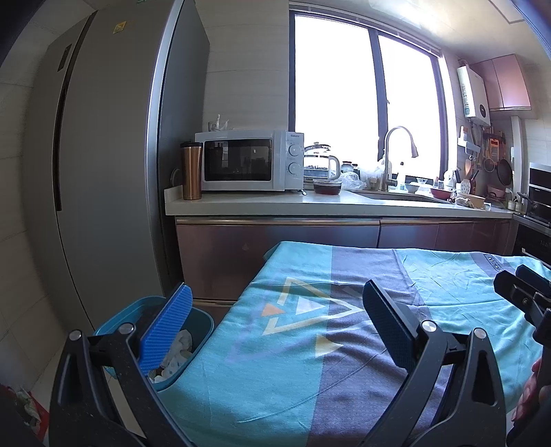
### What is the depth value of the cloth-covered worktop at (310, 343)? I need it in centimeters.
Relative to the camera, the cloth-covered worktop at (310, 343) sits at a depth of 21.8 centimeters.

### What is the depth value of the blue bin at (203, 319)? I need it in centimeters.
Relative to the camera, the blue bin at (203, 319) sits at a depth of 32.9 centimeters.

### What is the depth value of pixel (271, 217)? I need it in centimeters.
Relative to the camera, pixel (271, 217) sits at a depth of 67.6 centimeters.

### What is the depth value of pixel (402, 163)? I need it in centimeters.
Relative to the camera, pixel (402, 163) sits at a depth of 121.9 centimeters.

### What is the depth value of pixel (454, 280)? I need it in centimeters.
Relative to the camera, pixel (454, 280) sits at a depth of 32.3 centimeters.

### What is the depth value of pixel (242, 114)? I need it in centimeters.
Relative to the camera, pixel (242, 114) sits at a depth of 108.4 centimeters.

